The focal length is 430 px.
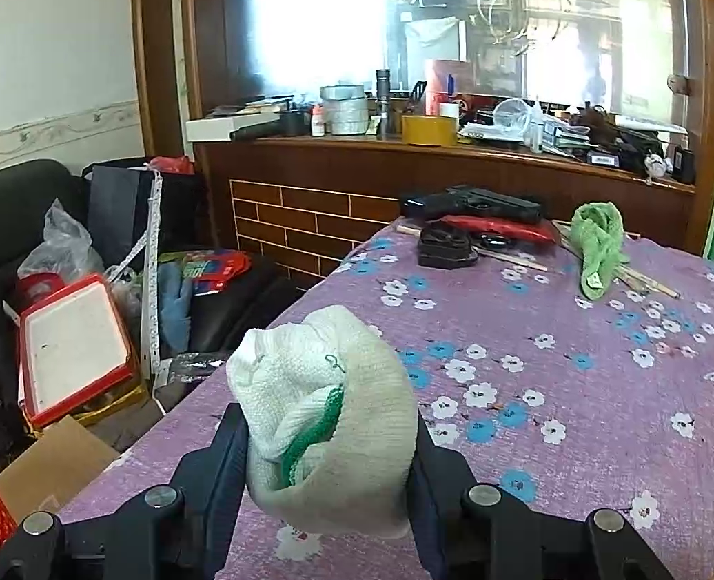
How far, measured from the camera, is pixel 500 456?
0.731 ft

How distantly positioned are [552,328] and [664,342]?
0.121 m

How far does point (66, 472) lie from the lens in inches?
13.31

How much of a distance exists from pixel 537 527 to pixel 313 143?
35.02 inches

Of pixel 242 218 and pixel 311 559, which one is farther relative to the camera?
pixel 242 218

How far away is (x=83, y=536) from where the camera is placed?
0.193ft

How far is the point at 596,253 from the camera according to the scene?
16.73 inches

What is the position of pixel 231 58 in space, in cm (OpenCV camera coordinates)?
(-35.7, -69.5, 108.6)

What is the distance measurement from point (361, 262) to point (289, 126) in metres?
0.620

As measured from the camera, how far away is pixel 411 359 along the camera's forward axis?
31.0 centimetres

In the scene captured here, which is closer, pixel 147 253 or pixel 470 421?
pixel 470 421

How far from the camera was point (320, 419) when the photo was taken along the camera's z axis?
95mm

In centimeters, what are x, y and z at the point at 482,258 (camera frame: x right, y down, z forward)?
(14.7, -3.7, 48.0)

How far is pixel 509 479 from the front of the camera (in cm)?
20.6

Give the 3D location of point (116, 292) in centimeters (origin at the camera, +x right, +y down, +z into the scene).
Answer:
(-50.5, 0.2, 79.3)

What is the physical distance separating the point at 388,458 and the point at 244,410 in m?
0.039

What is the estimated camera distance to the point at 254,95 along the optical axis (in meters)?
1.149

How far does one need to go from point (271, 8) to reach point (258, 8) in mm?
55

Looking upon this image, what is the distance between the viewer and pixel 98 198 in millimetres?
925

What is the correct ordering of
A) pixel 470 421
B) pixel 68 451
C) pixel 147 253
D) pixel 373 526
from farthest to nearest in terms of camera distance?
pixel 147 253, pixel 68 451, pixel 470 421, pixel 373 526

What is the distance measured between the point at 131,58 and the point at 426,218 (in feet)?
4.626

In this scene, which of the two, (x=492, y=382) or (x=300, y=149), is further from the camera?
(x=300, y=149)

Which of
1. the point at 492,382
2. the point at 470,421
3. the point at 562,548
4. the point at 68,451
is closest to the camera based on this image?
the point at 562,548
